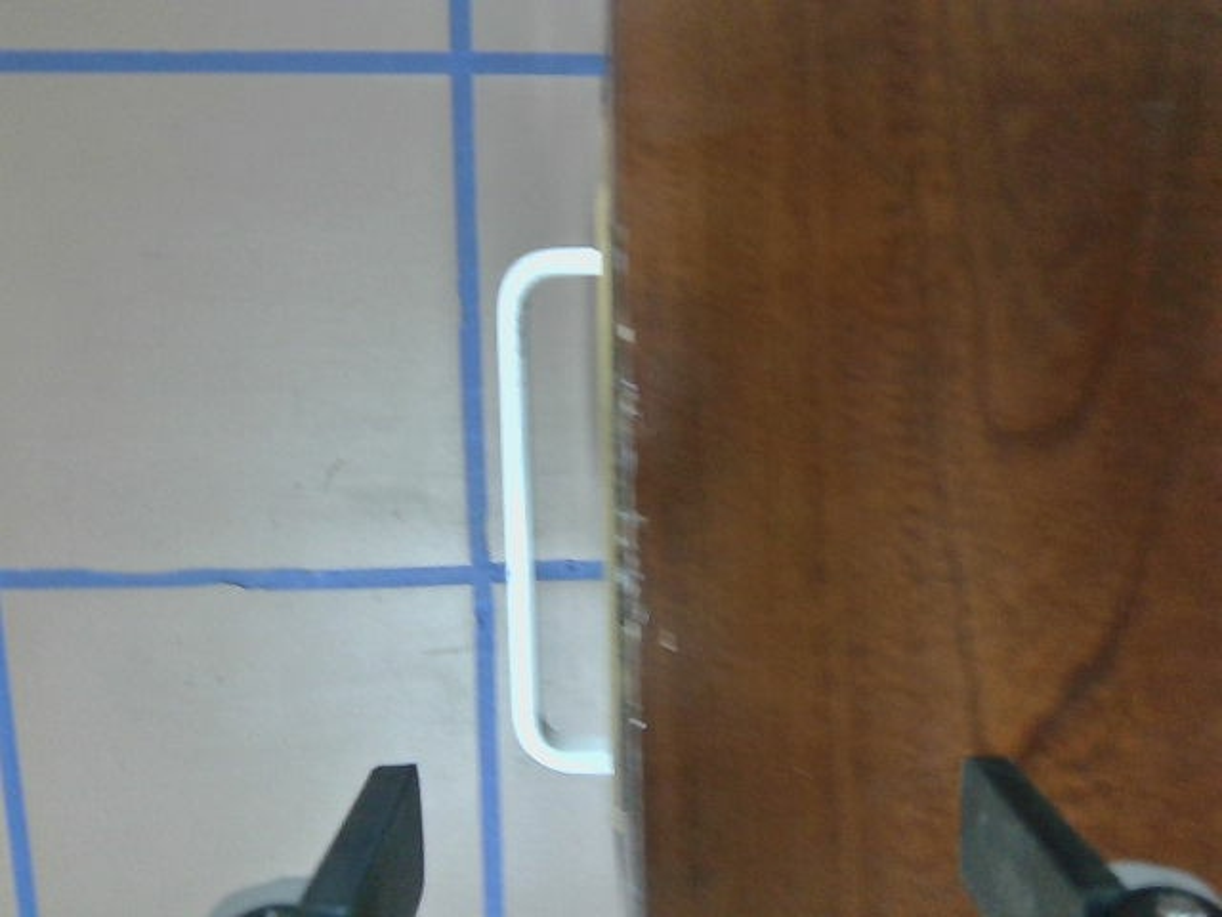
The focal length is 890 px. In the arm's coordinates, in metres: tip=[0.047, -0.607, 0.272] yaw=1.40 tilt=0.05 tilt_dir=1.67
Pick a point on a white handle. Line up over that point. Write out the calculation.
White handle: at (569, 755)
Spot straight below the gripper: (652, 656)
Error right in the picture ~ -0.028 m
Error up in the picture ~ -0.122 m
Picture right, in the arm's axes = (cos(yaw), sin(yaw)) = (cos(1.40), sin(1.40)) = (0.170, 0.985)
Picture up, in the arm's axes = (-sin(yaw), cos(yaw)) = (-0.985, 0.170)
Move = error right * picture right + error up * picture up = -0.028 * (0.170, 0.985) + (-0.122) * (-0.985, 0.170) = (0.115, -0.048) m
Target = tip + move = (0.047, -0.607) + (0.115, -0.048) = (0.162, -0.655) m
Length of the move = sqrt(0.115**2 + (-0.048)**2) = 0.125 m
Lined up already (within 0.02 m)? 0.125 >= 0.02, so no
